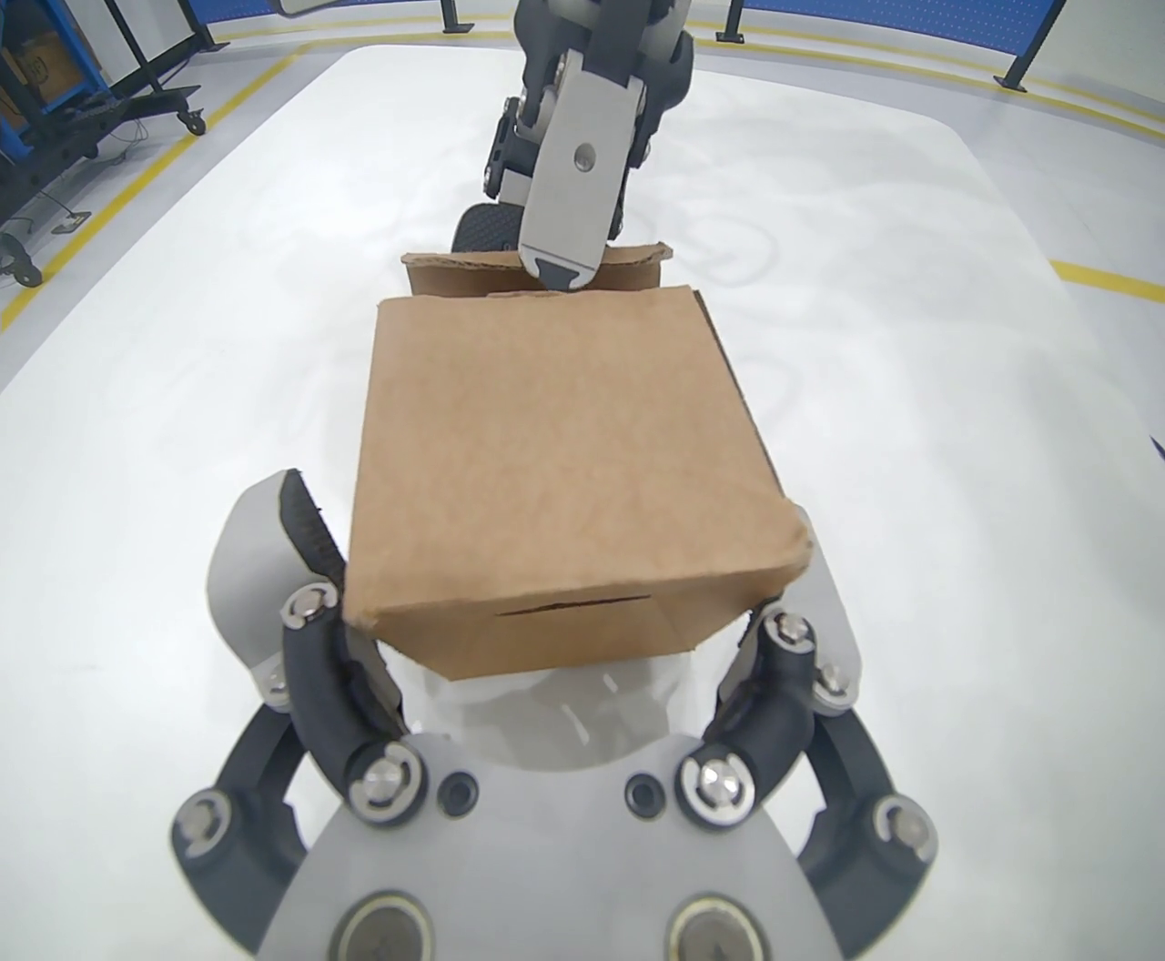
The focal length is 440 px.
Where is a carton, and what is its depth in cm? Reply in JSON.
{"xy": [568, 491], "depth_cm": 8.2}
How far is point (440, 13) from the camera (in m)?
2.18
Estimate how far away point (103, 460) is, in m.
0.18
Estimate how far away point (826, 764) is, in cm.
7.6
